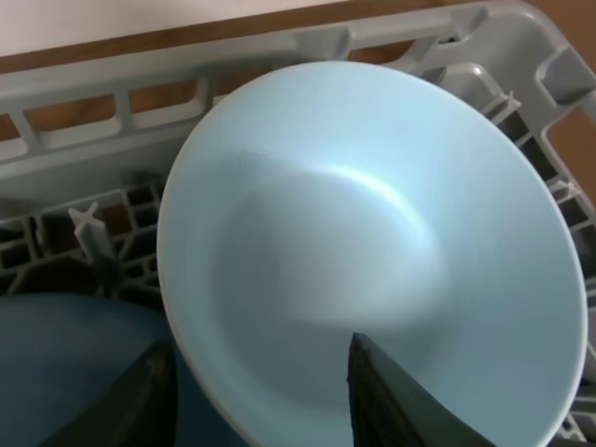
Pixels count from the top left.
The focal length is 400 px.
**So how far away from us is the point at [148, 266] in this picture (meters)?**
The point at [148, 266] is at a depth of 0.209 metres.

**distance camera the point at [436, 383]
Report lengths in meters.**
In this image, the depth of the point at [436, 383] is roughly 0.147 metres.

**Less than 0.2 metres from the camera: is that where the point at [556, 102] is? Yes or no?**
no

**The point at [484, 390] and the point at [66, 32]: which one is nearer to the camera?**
Between the point at [484, 390] and the point at [66, 32], the one that comes first in depth is the point at [484, 390].

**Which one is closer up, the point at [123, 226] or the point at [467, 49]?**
The point at [123, 226] and the point at [467, 49] differ in depth, and the closer of them is the point at [123, 226].

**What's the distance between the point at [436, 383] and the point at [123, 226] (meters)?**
The distance from the point at [436, 383] to the point at [123, 226] is 0.168 metres.

